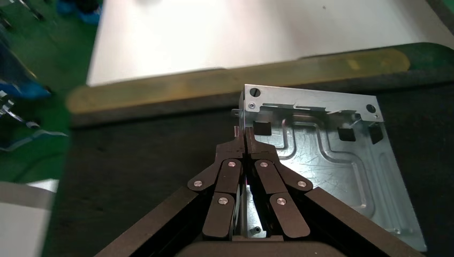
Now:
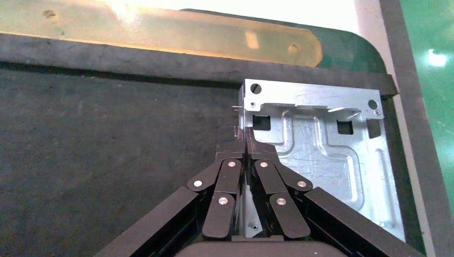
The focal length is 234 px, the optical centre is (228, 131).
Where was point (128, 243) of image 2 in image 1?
on the gripper
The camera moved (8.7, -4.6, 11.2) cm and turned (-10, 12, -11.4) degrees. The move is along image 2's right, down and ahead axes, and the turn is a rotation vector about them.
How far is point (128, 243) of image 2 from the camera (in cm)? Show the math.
Match in image 1: it moves with the camera, so can't triangulate
Depth ≈ 6.9 cm
